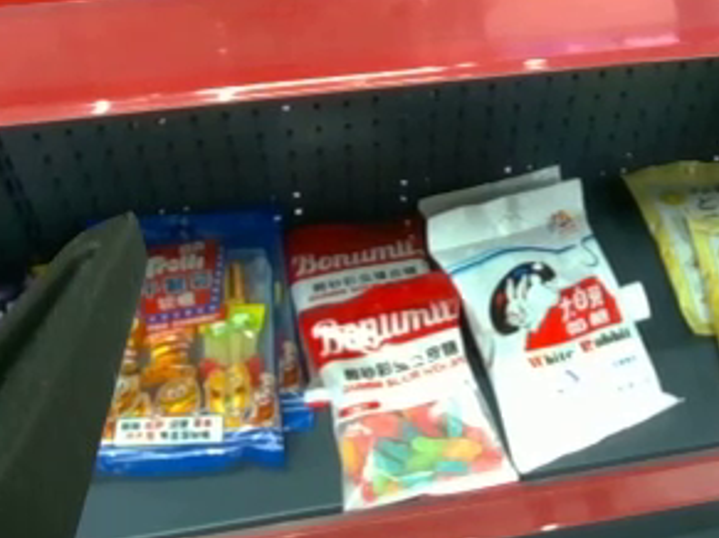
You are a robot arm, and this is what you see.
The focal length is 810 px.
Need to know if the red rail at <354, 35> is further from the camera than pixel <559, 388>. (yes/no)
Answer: no
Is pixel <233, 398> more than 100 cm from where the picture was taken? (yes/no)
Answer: no
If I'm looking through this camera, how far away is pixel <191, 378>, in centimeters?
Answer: The camera is 60.2 cm from pixel <191, 378>.
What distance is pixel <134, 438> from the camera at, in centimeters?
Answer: I'd estimate 57.2 cm.
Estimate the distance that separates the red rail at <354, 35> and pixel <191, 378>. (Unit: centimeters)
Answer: Around 39.7 cm.
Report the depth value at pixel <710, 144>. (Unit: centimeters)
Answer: 76.0 cm from the camera.
